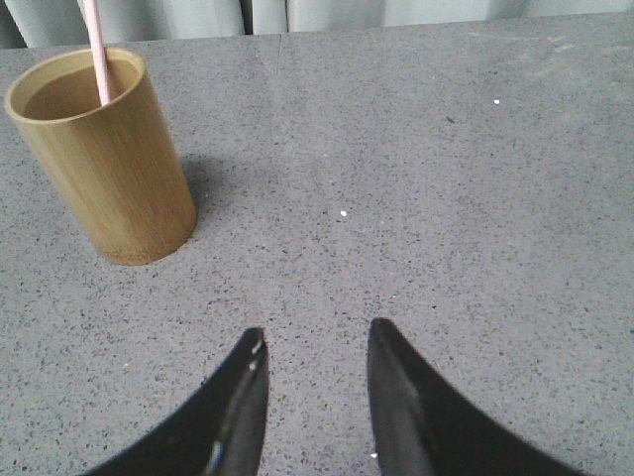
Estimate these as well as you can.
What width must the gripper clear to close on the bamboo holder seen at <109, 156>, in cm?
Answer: 7.6 cm.
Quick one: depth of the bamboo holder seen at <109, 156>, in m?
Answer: 0.284 m.
